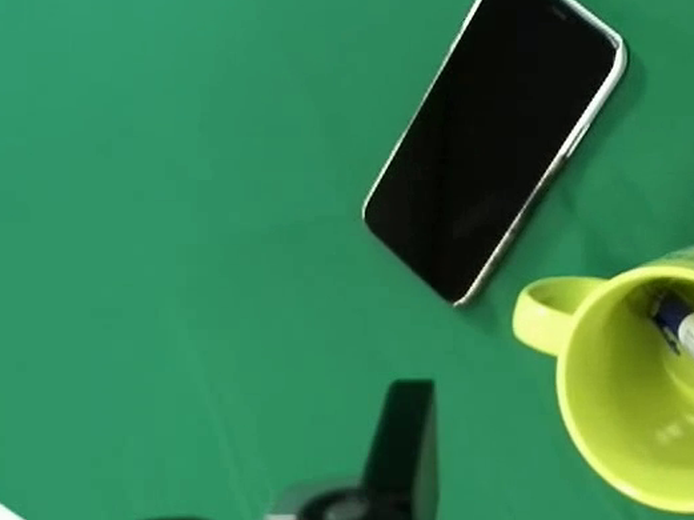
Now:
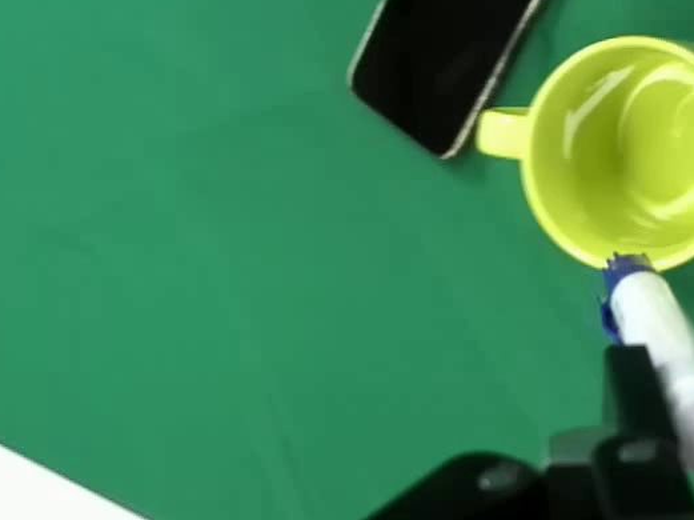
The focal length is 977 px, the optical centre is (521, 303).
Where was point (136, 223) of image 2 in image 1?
[146, 320]
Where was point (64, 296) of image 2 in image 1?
[72, 379]
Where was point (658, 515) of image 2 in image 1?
on the gripper
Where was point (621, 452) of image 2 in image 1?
on the gripper
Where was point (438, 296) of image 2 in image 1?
[442, 436]
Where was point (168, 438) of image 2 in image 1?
out of view
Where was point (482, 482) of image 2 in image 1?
on the gripper
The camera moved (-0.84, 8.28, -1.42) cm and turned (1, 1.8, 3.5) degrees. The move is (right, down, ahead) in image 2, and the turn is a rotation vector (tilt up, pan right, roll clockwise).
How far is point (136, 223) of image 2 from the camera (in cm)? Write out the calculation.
Same point in image 1: (146, 320)
Lens distortion: small
With the camera's turn undone = (146, 320) rotated by (-1, -1.8, -3.5) degrees = (112, 361)
Parallax in y = 361 - 223 = 138 px
Pixels from centre = 361 - 303 = 58 px
Depth = (focal length * move down - pixels from centre * move ahead) / parallax = (977 * 8.28 - 58 * (-1.42)) / 138 = (8089.56 - (-82.36)) / 138 = 8171.92 / 138 = 59.2 cm
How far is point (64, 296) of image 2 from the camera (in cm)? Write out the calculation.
Same point in image 1: (72, 379)
Lens distortion: small
With the camera's turn undone = (72, 379) rotated by (-1, -1.8, -3.5) degrees = (40, 426)
Parallax in y = 426 - 296 = 130 px
Pixels from centre = 426 - 303 = 123 px
Depth = (focal length * move down - pixels from centre * move ahead) / parallax = (977 * 8.28 - 123 * (-1.42)) / 130 = (8089.56 - (-174.66)) / 130 = 8264.22 / 130 = 63.6 cm
